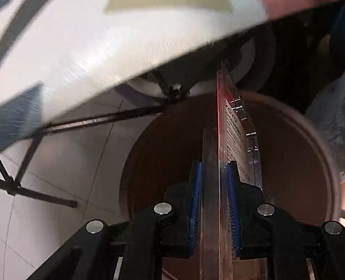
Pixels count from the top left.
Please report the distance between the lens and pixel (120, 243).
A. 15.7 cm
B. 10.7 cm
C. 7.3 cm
C
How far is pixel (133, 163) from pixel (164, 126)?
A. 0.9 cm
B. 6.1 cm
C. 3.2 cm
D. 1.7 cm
B
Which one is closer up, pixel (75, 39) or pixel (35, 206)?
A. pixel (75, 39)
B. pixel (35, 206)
A
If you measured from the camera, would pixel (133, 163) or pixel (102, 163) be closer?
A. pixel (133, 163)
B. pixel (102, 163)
A
